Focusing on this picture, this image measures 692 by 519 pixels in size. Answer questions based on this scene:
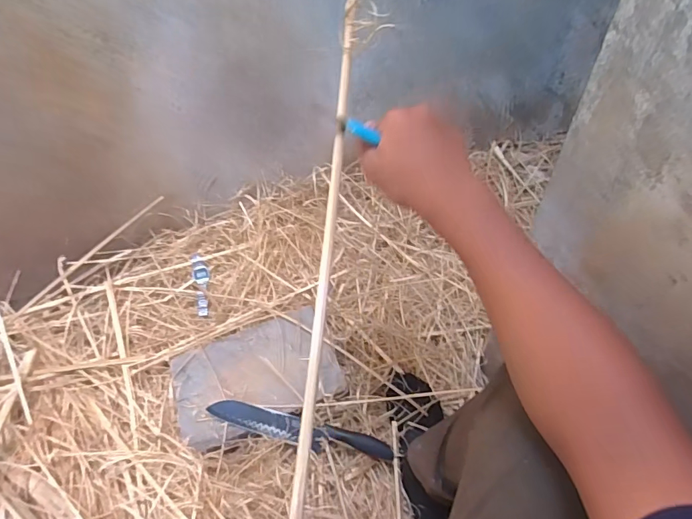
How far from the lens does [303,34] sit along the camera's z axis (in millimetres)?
864

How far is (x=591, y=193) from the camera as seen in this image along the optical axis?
1.583ft

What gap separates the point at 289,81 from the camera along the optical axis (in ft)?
2.976

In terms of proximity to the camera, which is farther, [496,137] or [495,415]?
[496,137]

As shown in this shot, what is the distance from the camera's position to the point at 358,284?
93.2 centimetres

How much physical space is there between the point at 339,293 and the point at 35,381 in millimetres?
591

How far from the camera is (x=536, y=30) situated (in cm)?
107.4

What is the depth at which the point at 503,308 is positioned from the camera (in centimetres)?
33.6

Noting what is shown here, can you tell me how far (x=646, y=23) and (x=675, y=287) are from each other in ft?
0.798

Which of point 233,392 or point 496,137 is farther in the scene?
point 496,137

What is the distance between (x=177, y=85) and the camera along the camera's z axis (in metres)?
0.821

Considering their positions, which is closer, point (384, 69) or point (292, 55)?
point (292, 55)

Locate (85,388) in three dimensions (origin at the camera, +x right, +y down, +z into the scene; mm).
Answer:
(-478, 236, 803)

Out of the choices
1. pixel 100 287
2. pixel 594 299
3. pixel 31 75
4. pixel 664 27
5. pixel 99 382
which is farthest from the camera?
pixel 100 287

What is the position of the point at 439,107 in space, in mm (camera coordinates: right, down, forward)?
(240, -390, 1123)

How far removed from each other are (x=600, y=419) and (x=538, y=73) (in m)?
1.124

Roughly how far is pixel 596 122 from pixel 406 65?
64.6cm

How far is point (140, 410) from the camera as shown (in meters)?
0.777

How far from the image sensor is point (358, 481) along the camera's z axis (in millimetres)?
696

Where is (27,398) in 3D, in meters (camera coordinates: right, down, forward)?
(-0.573, 0.251, 0.786)

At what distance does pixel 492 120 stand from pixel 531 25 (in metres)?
0.241

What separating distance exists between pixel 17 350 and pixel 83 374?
177 mm

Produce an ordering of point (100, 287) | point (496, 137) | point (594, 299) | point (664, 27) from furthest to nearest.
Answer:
1. point (496, 137)
2. point (100, 287)
3. point (594, 299)
4. point (664, 27)
